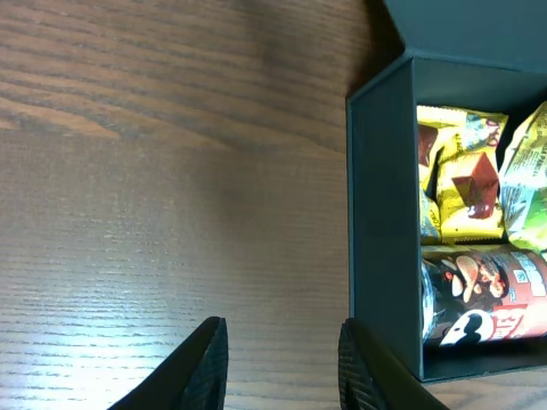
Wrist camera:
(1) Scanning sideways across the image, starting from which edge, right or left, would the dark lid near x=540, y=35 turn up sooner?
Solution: Right.
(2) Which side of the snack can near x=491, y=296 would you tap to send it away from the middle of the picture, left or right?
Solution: Left.
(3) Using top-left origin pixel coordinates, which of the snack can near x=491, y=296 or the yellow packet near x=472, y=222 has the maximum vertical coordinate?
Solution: The snack can.
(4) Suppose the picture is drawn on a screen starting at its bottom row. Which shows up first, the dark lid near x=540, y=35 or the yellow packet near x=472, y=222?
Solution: The yellow packet.
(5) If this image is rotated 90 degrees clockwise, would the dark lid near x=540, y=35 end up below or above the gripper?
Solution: Below.
